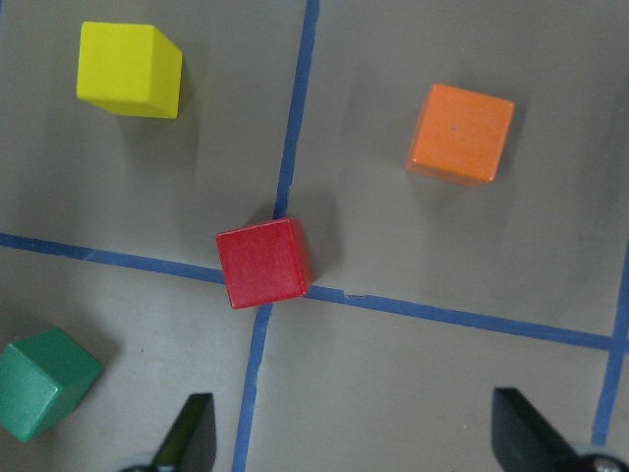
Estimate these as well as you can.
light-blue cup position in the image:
no light-blue cup in view
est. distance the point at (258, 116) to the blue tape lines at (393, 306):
164 mm
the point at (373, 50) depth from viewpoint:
316 mm
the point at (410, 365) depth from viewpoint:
322 mm
